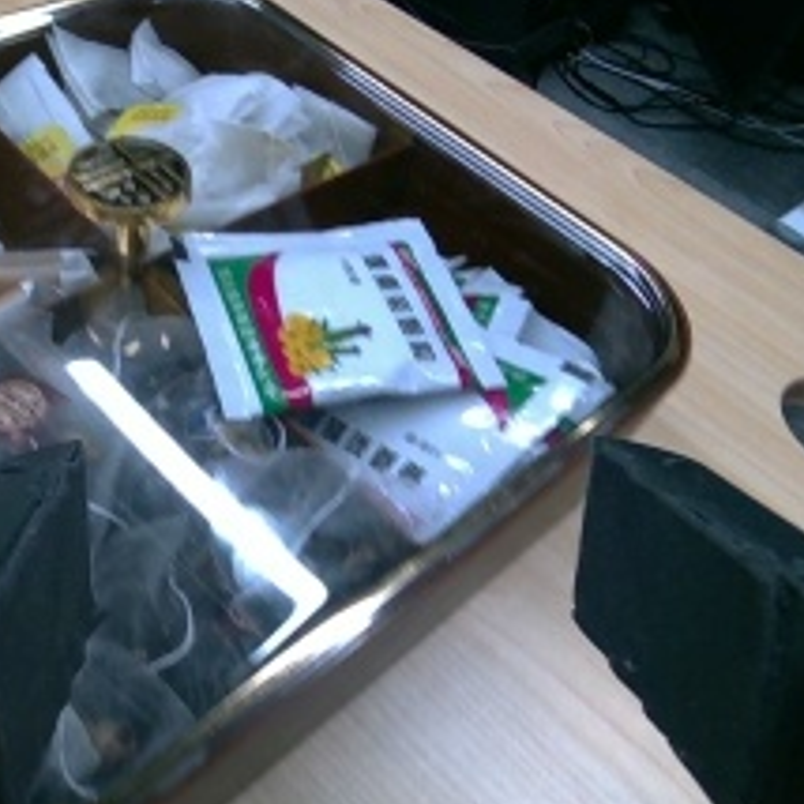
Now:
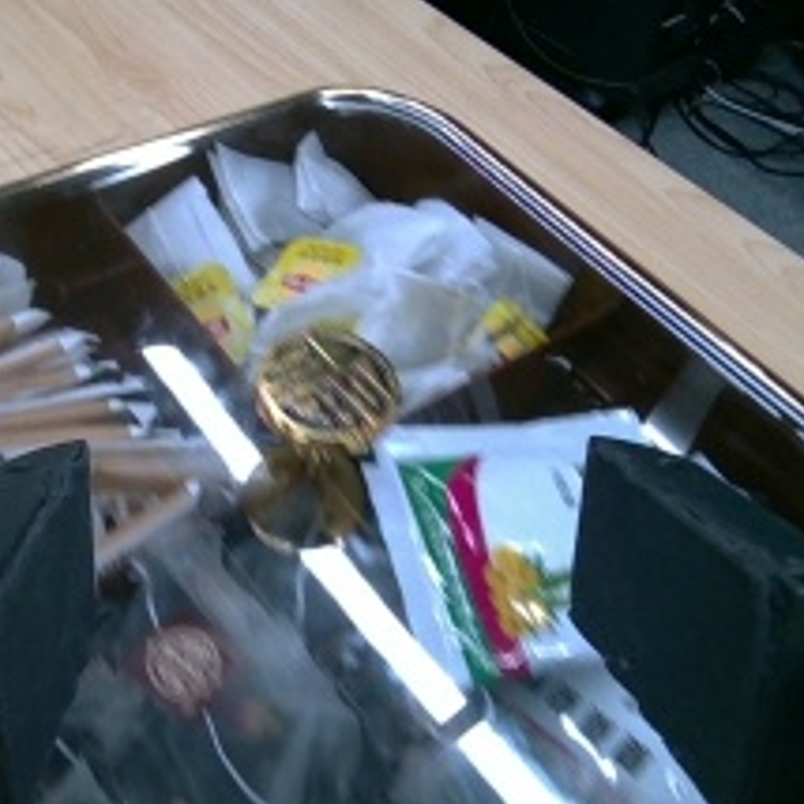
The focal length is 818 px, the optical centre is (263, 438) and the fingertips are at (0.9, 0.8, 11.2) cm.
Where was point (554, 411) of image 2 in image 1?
[351, 220]
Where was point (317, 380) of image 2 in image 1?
[121, 173]
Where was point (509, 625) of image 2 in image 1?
[296, 368]
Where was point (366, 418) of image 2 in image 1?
[161, 197]
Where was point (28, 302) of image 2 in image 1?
out of view
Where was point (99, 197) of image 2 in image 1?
out of view
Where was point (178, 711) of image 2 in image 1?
[7, 438]
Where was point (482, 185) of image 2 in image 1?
[299, 58]
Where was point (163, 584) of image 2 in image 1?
out of view
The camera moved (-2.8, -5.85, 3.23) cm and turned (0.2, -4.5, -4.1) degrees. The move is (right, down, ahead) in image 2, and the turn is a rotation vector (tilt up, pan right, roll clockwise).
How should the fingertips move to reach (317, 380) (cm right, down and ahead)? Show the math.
Match in image 1: (121, 173)
Lens distortion: small
Corrected for the turn = (121, 173) rotated by (-0.2, 4.5, 4.1) degrees = (205, 172)
Disparity in y = 172 − 380 = -208 px
Pixels from centre = 172 − 438 = -266 px
Depth = (focal length × move down − pixels from centre × move ahead) / disparity = (818 × (-5.85) − (-266) × 3.23) / (-208) = (-4785.3 − (-859.18)) / (-208) = -3926.12 / (-208) = 18.9 cm
Right of the camera = (x − centre x) × depth / focal length = (317 − 263) × 18.9 / 818 = 1.2 cm
Down from the camera = (y − centre y) × depth / focal length = (380 − 438) × 18.9 / 818 = -1.3 cm
Offset = (right, down, depth) − fingertips = (1.2, -1.3, 18.9) − (0.9, 0.8, 11.2) = (0.3, -2.1, 7.7) cm
Between the fingers? no
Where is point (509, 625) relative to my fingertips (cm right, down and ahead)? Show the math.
Match in image 1: (296, 368)
Lens distortion: small
Corrected for the turn = (296, 368) rotated by (-0.2, 4.5, 4.1) degrees = (365, 375)
Disparity in y = 375 − 625 = -250 px
Pixels from centre = 375 − 438 = -63 px
Depth = (focal length × move down − pixels from centre × move ahead) / disparity = (818 × (-5.85) − (-63) × 3.23) / (-250) = (-4785.3 − (-203.49)) / (-250) = -4581.81 / (-250) = 18.3 cm
Right of the camera = (x − centre x) × depth / focal length = (509 − 263) × 18.3 / 818 = 5.5 cm
Down from the camera = (y − centre y) × depth / focal length = (625 − 438) × 18.3 / 818 = 4.2 cm
Offset = (right, down, depth) − fingertips = (5.5, 4.2, 18.3) − (0.9, 0.8, 11.2) = (4.6, 3.4, 7.1) cm
Between the fingers? no
